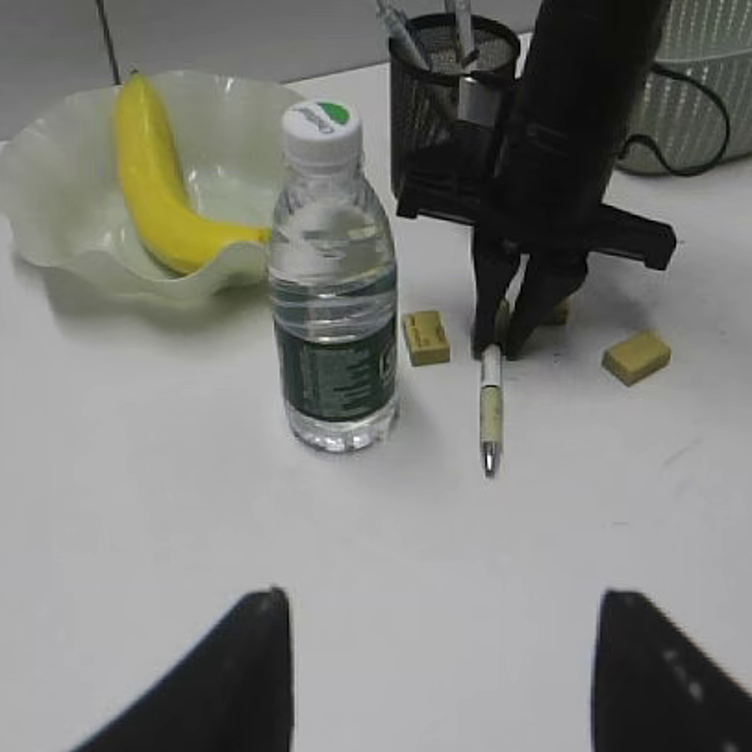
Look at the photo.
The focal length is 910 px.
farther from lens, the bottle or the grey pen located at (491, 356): The grey pen
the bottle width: 5 cm
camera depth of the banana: 52 cm
